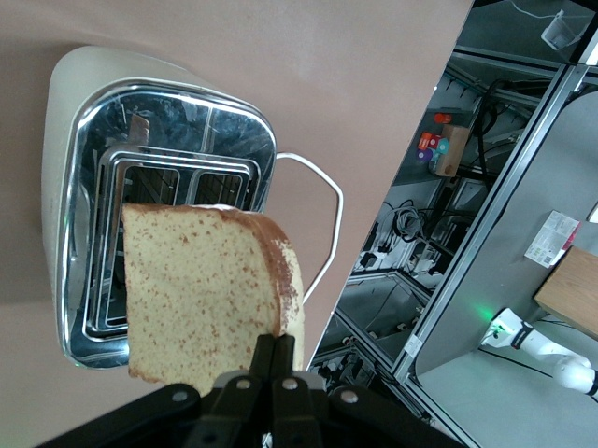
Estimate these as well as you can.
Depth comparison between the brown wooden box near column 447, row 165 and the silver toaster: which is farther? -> the brown wooden box
